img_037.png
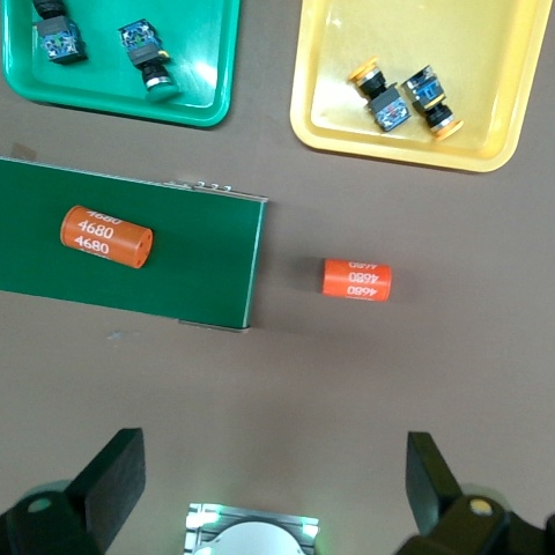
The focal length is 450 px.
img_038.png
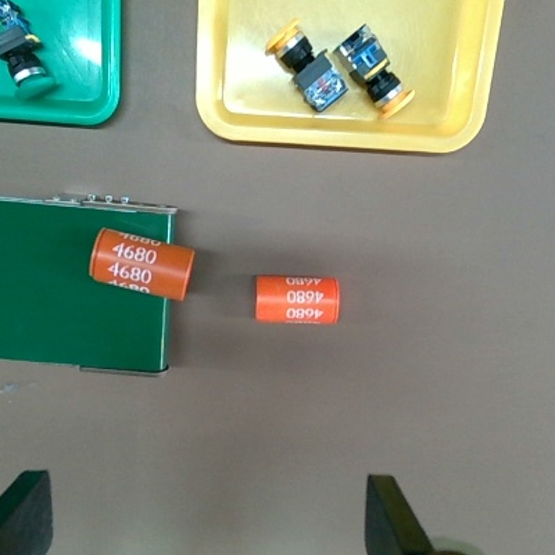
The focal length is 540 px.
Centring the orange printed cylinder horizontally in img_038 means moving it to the right.
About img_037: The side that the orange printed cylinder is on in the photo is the left.
